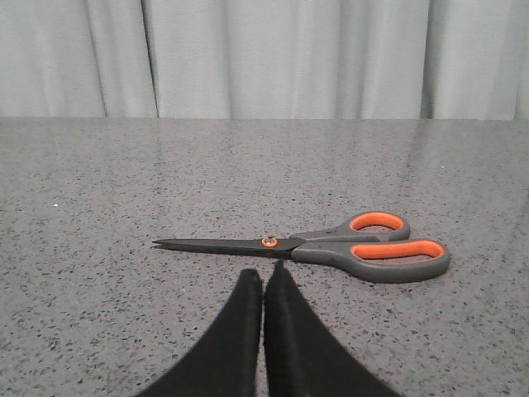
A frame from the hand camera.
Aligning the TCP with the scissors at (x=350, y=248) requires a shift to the right.
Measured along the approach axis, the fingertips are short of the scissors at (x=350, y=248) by 14 centimeters.
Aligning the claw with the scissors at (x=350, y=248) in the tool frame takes 6 centimeters to the right and 7 centimeters down.
